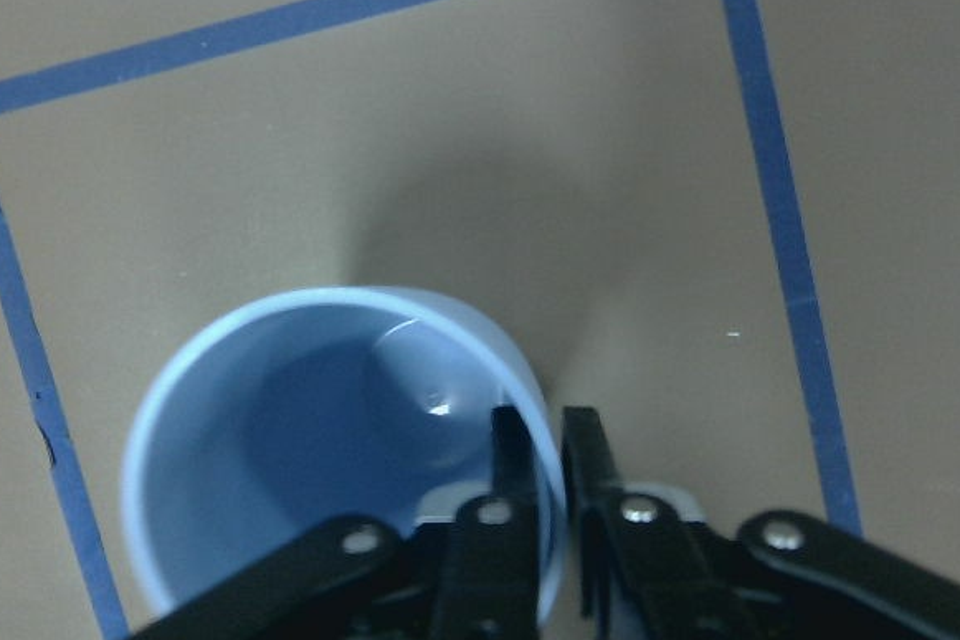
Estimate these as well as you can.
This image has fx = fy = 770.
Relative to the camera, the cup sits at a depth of 210mm.
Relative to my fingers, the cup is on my left.
